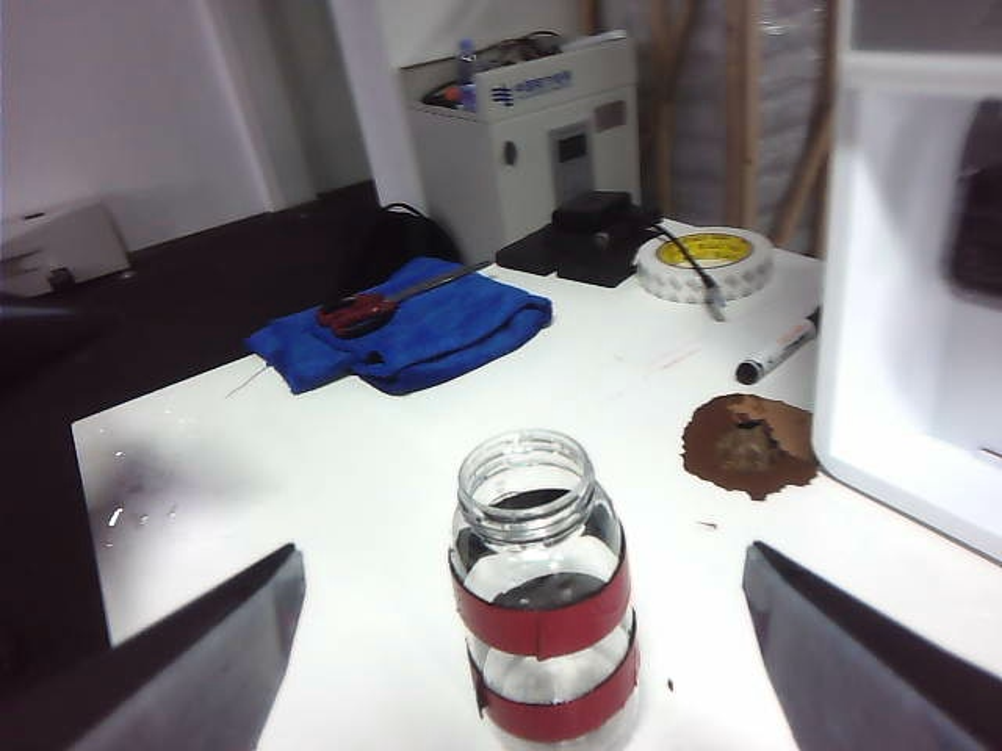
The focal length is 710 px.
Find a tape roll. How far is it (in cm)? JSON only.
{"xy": [736, 257], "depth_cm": 64.1}
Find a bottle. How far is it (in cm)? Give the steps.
Position in the image: (537, 554)
Edge pixels: (459, 605), (628, 581)
Size in pixels = √((628 - 459)² + (605 - 581)²) = 171 px
True size ≈ 5.7 cm
Distance from the camera = focal length × true size / size in pixels = 710 × 5.7 / 171 = 23.7 cm
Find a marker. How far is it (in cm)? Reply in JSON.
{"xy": [767, 359], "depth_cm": 50.1}
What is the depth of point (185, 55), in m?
3.210
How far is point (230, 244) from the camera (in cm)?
332.7
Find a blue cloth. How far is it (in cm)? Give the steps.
Position in the image: (467, 321)
Edge pixels: (276, 368), (550, 309)
Size in pixels = √((550 - 276)² + (368 - 309)²) = 280 px
True size ≈ 23.7 cm
Distance from the camera = focal length × true size / size in pixels = 710 × 23.7 / 280 = 60.1 cm
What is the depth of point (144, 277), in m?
3.134
